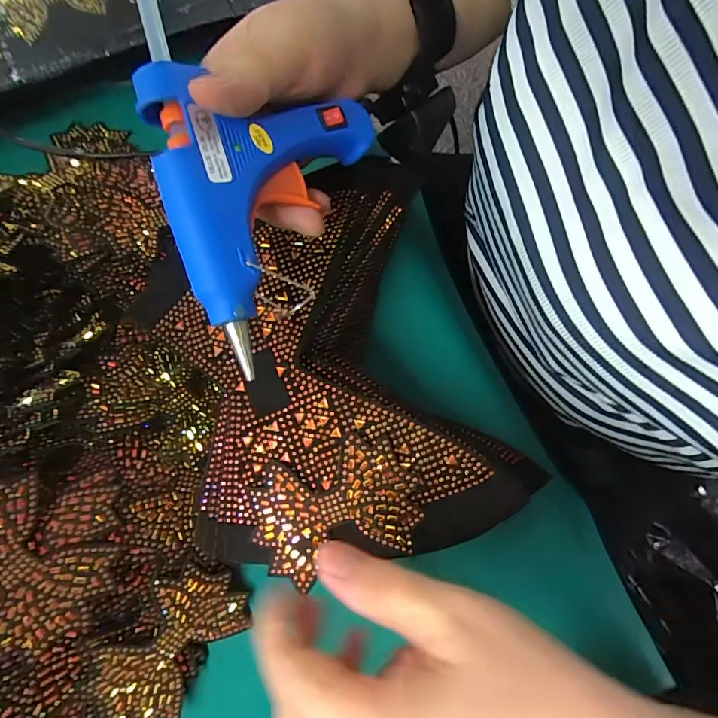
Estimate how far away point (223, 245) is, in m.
0.18
